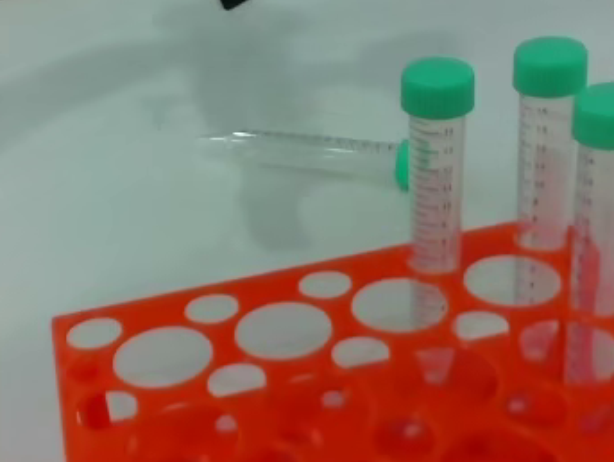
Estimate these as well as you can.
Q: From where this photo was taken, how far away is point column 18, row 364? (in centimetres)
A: Point column 18, row 364 sits about 42.3 cm away.
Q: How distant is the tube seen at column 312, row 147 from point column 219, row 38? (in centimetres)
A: 15.8 cm or so.
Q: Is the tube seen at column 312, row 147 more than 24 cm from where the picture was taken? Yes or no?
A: Yes
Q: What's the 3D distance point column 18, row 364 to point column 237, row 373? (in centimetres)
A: Roughly 11.8 cm in a straight line.
